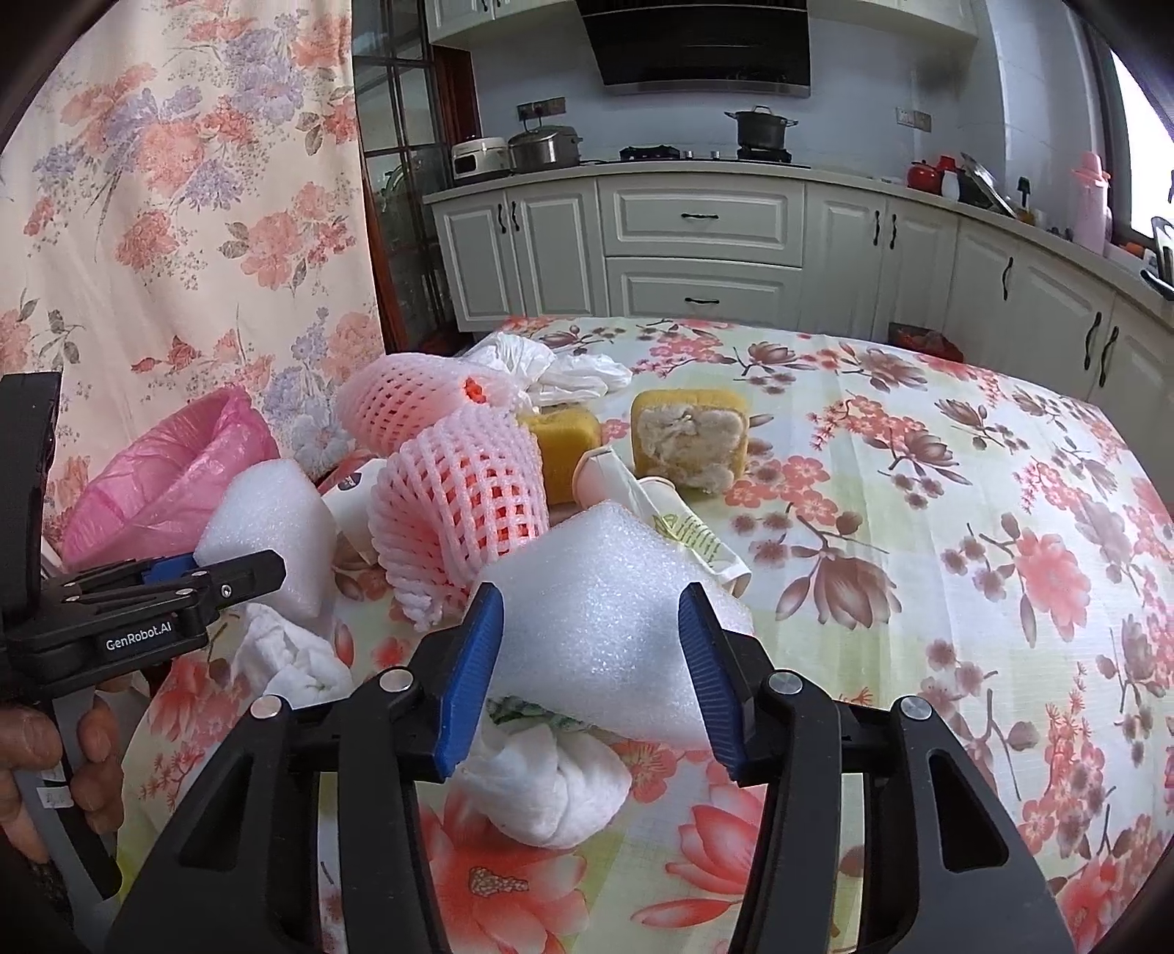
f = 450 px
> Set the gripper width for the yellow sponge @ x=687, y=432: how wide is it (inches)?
2.5 in.
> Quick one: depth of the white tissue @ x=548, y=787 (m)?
0.108 m.
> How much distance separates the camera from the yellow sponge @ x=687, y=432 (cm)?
23.0 cm.
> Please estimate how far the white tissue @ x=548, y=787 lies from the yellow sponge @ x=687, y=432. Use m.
0.178 m.
